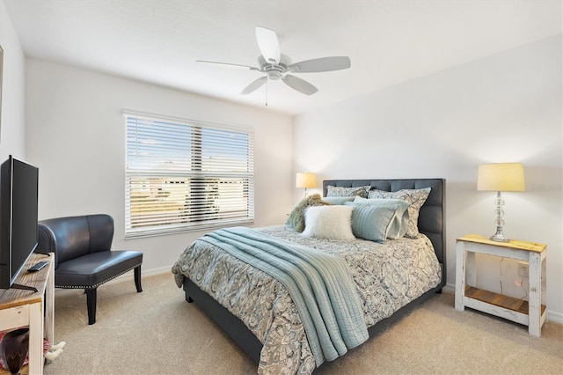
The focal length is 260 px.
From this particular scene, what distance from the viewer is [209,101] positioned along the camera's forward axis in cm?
396

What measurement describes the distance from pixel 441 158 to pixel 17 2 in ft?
13.4

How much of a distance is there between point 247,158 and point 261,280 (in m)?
3.02

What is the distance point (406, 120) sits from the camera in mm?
3311

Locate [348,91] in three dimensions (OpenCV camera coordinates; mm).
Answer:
(957, -1369, 3662)

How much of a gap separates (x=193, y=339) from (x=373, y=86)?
353cm

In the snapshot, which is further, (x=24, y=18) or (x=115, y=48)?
(x=115, y=48)

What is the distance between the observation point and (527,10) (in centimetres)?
195

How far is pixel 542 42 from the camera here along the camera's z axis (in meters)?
2.35

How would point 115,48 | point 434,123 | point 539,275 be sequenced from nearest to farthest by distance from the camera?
point 539,275 < point 115,48 < point 434,123

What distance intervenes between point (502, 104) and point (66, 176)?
4.72m

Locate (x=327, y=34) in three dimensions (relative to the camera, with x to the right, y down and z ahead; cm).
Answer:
(41, -134, 226)

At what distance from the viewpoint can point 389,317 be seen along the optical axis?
202 centimetres

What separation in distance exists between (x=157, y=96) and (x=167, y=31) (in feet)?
4.79

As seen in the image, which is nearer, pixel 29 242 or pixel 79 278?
pixel 29 242

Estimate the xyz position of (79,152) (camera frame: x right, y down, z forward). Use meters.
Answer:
(-2.36, -0.41, 3.01)

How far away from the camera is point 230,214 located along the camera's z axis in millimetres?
4297

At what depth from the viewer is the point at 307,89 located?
2553 mm

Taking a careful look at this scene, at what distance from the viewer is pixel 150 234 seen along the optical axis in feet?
11.4

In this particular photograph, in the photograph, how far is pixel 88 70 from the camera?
303 cm

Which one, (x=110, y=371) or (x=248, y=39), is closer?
(x=110, y=371)

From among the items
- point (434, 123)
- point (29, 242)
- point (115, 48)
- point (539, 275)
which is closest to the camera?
point (29, 242)

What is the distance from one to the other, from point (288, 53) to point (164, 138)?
2.10 m
